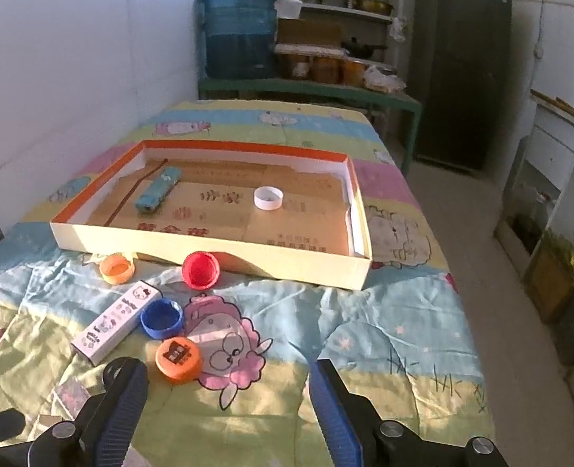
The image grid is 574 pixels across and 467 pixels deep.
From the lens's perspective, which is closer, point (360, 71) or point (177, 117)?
point (177, 117)

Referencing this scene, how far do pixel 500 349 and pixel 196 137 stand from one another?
106.8 cm

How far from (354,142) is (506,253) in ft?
3.937

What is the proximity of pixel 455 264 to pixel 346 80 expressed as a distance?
816mm

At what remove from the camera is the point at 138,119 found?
2.095ft

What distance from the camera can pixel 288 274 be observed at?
26.5 centimetres

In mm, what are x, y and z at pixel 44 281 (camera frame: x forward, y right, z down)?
(234, -217, 37)

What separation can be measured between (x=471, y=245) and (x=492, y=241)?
0.182m

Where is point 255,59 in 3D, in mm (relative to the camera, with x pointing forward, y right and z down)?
(1066, -89, -636)

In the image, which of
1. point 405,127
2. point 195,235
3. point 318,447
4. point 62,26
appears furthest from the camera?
point 405,127

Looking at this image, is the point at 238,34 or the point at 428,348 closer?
the point at 428,348

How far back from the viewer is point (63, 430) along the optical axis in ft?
0.186

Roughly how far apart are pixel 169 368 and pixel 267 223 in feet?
0.603

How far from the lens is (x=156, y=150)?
44.5 cm

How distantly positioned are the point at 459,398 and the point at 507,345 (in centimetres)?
97.1

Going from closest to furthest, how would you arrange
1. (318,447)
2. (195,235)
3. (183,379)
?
(318,447), (183,379), (195,235)

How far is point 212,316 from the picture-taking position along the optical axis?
228mm

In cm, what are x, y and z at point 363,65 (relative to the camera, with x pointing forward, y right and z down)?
(109.6, 30.9, -63.6)

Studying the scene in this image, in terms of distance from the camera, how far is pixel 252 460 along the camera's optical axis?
147 mm

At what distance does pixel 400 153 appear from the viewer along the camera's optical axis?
212.8 centimetres

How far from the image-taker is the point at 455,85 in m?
1.752

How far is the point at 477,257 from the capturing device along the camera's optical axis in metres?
1.260

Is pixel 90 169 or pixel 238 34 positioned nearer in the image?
pixel 90 169
